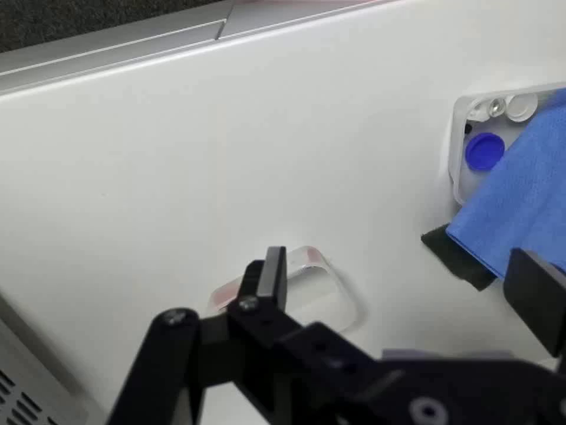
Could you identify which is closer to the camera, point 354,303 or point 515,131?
point 515,131

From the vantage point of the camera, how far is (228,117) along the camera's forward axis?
39.3 cm

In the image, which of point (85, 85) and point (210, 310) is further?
point (210, 310)

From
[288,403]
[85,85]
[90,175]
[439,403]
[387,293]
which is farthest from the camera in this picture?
[387,293]

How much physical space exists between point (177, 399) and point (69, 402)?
1.800 ft

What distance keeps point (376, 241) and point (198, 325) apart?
39.0 centimetres

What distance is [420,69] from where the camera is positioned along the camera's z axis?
381 mm

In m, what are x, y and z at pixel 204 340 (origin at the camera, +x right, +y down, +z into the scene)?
(-0.020, 0.032, 0.112)

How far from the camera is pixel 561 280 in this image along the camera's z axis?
4.96 inches

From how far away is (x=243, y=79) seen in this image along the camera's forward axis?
0.376 m

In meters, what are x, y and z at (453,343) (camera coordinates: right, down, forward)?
(0.237, 0.182, 0.583)

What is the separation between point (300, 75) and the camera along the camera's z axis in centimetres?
37.7

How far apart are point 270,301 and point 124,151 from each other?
32.4 centimetres

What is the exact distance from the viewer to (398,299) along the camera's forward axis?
0.531 meters

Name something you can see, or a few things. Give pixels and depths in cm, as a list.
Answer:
- bowl (458, 136): 40.6 cm
- blue cap (485, 151): 41.6 cm

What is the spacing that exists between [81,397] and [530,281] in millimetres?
583

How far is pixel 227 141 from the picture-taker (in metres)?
0.405

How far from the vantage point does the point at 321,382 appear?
0.273 feet
